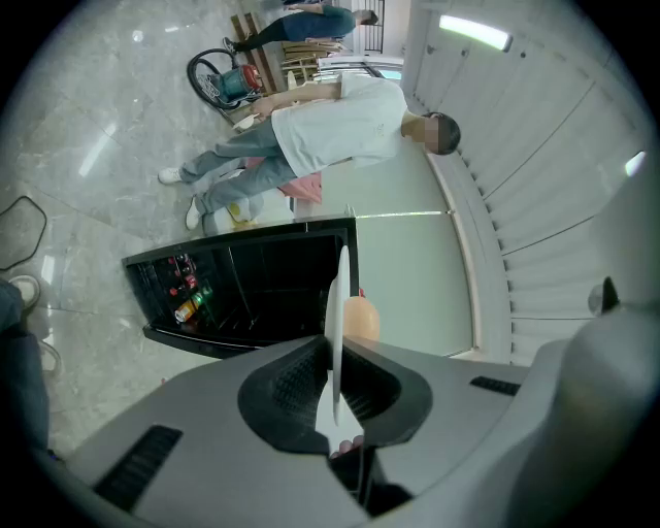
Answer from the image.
Looking at this photo, what's the depth of the plate at <337, 310> in mm? Format: JSON

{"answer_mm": 97}

How far off is the food at <360, 319> from whoever took this picture in mm? Format: JSON

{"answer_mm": 123}

Compare the shelf at <187, 300> with pixel <206, 204>: which one is closer to the camera? Format: JSON

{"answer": "shelf at <187, 300>"}

What distance is pixel <232, 201> from the camera at in mm? Format: JSON

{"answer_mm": 921}

How much farther than pixel <252, 213> is pixel <417, 303> from the camera in mm? Format: JSON

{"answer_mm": 455}

Using depth, how far is pixel <206, 204> from the plate at <337, 310> in mm? Format: JSON

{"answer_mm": 1234}

Is pixel <452, 330> less than 700 mm out from the lens? Format: JSON

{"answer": false}

